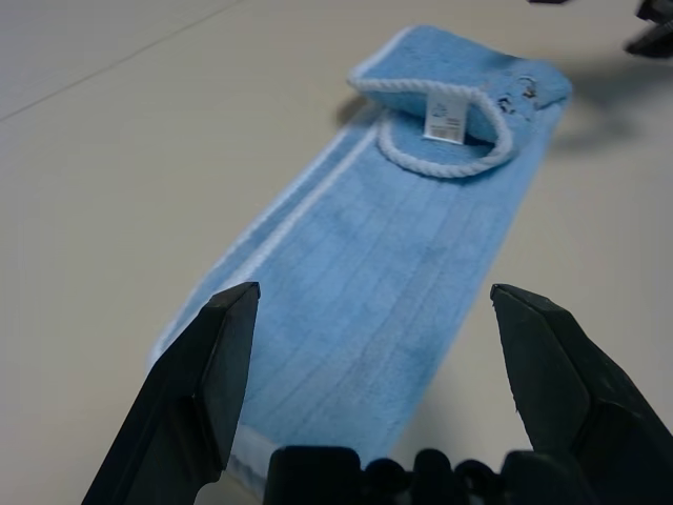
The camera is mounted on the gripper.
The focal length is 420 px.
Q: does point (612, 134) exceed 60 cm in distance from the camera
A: no
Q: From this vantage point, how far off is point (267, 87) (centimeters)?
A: around 35.4 cm
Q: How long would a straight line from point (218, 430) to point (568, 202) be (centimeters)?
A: around 26.6 cm
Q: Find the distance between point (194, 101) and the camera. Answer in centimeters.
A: around 34.2 cm
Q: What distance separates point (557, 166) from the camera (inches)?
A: around 11.5 in
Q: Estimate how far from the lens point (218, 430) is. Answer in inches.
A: around 3.3 in
